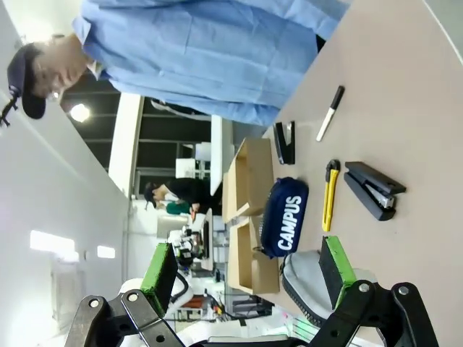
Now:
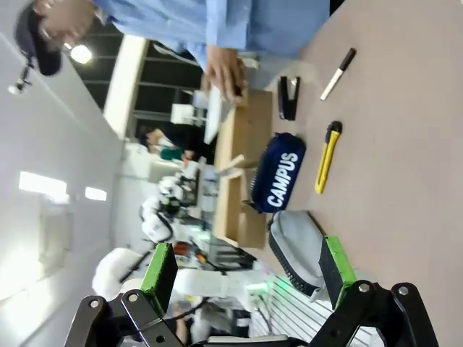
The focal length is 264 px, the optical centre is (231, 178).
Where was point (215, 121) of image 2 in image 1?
[218, 172]
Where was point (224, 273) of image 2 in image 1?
[243, 323]
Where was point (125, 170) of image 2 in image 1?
[133, 227]
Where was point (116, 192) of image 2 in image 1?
[125, 249]
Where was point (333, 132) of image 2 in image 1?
[332, 171]
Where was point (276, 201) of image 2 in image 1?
[286, 244]
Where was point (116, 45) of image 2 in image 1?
[114, 103]
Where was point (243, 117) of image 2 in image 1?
[244, 166]
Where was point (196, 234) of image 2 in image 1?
[210, 286]
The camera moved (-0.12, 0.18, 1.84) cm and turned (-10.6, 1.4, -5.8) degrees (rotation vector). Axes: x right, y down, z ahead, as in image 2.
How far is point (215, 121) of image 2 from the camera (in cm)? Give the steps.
In image 1: (218, 172)
Lens distortion: small
Without the rotation = (218, 172) rotated by (10.6, -1.4, 5.8) degrees = (214, 121)
Parallax in x = 214 - 215 = -1 px, too small to triangulate
Depth by eye ≈ 205.3 cm
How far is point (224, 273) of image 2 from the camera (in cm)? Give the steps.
In image 1: (243, 323)
Lens distortion: too large to triangulate
Depth by eye ≈ 106.5 cm
